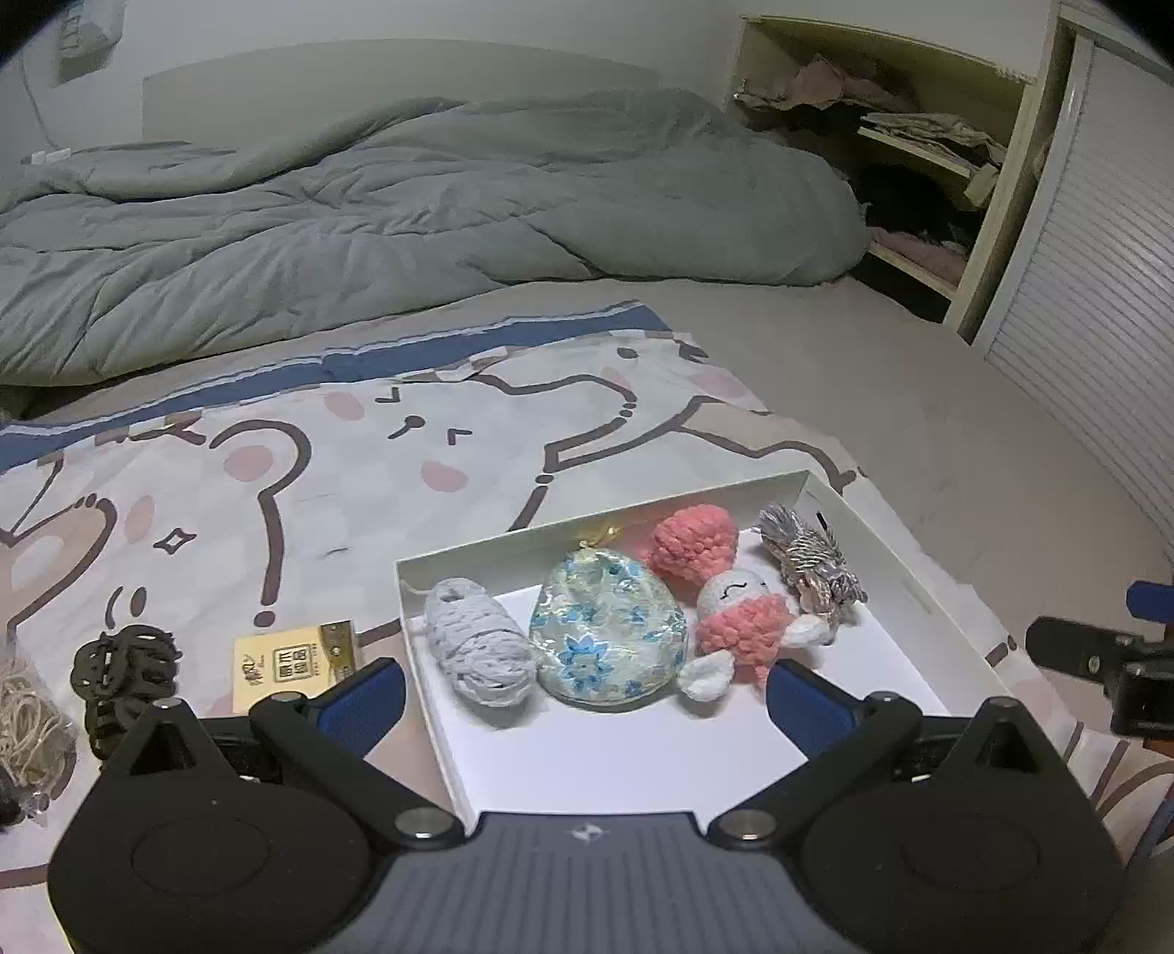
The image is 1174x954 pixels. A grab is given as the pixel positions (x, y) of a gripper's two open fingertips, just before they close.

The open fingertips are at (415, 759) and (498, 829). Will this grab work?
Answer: No

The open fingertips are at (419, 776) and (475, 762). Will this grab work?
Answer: Yes

